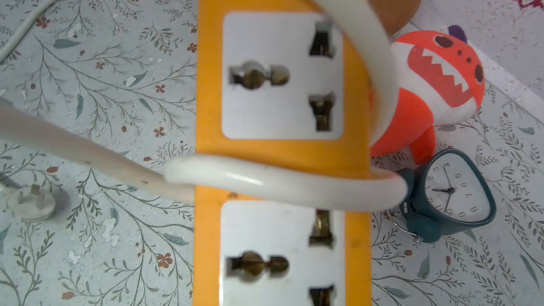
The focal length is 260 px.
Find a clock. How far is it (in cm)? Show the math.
Position in the image: (448, 204)
Endpoints: (400, 209), (484, 180)
Size in pixels = √((484 - 400)² + (209 - 180)²) = 89 px
True size ≈ 9.7 cm
Distance = focal length · true size / size in pixels = 260 · 9.7 / 89 = 28.3 cm
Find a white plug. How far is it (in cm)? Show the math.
Position in the image: (31, 204)
Endpoints: (26, 186), (36, 221)
Size in pixels = √((36 - 26)² + (221 - 186)²) = 36 px
True size ≈ 3.8 cm
Distance = focal length · true size / size in pixels = 260 · 3.8 / 36 = 27.4 cm
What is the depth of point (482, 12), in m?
0.416
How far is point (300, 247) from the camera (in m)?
0.076
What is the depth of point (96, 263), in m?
0.270
